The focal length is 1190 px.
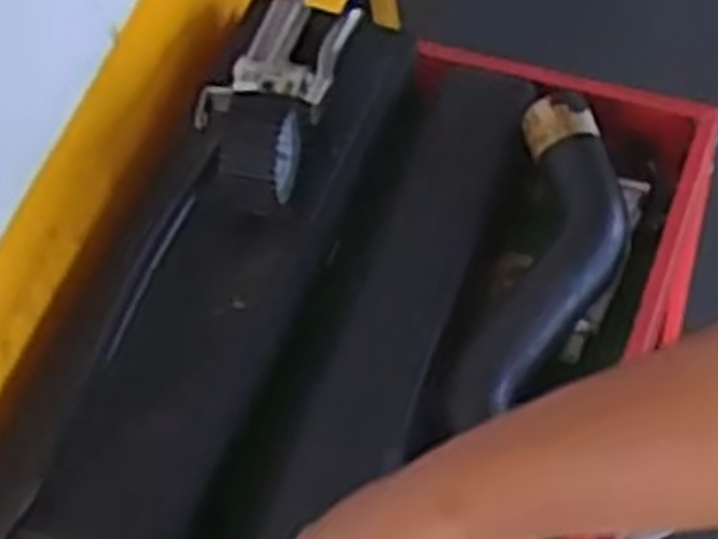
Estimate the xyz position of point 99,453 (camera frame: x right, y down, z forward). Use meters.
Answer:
(-0.149, 0.108, 0.710)

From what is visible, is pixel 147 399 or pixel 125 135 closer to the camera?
pixel 147 399

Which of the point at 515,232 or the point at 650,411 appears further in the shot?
the point at 515,232

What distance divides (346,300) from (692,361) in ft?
1.293

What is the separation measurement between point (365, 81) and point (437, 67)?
56mm

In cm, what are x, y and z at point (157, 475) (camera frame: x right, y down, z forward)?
(-11.9, 12.4, 72.3)

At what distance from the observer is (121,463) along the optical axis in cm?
71.4

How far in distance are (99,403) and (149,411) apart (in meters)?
0.030

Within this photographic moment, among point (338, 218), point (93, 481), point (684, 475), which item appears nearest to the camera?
point (684, 475)

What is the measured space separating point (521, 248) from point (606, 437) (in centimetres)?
41.4

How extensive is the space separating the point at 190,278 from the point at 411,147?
0.180 metres

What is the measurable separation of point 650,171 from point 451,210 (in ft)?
0.498

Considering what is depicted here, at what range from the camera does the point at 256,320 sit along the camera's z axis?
0.759 m

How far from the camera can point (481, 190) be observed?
2.709 feet

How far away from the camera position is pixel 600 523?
43.0 centimetres

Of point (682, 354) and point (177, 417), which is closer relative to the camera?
point (682, 354)

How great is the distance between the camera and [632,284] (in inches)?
33.53

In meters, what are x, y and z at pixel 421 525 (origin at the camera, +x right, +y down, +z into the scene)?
(0.023, 0.095, 0.434)

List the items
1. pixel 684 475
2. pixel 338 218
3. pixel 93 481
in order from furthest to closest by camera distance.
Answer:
pixel 338 218
pixel 93 481
pixel 684 475

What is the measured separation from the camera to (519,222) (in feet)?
2.707

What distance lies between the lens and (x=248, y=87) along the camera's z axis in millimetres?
800

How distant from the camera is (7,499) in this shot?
0.762 metres

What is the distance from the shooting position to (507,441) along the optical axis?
1.435 ft
